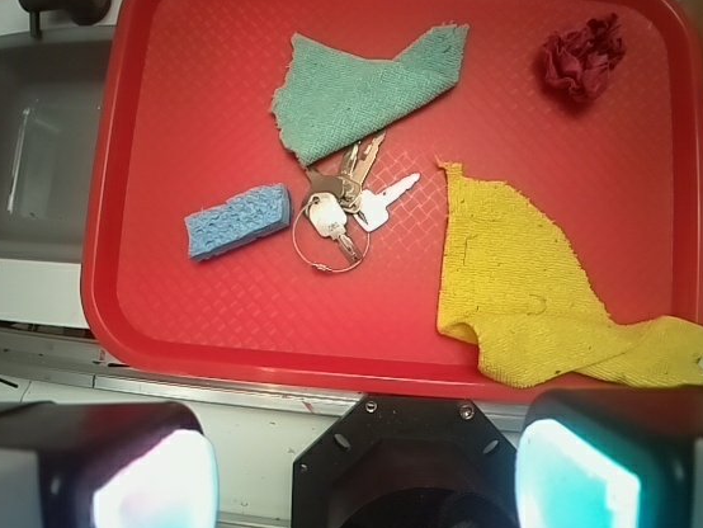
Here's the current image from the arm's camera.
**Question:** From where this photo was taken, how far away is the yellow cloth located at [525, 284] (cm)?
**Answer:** 27.0 cm or so.

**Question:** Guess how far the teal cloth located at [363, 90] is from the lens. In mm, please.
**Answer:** It's 287 mm away.

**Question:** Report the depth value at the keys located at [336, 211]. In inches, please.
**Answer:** Roughly 11.0 in.

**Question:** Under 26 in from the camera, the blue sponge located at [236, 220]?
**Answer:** Yes.

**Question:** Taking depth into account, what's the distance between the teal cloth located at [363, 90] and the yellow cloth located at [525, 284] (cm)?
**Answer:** About 17.0 cm apart.

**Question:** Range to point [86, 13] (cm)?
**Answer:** Estimated at 30.6 cm.

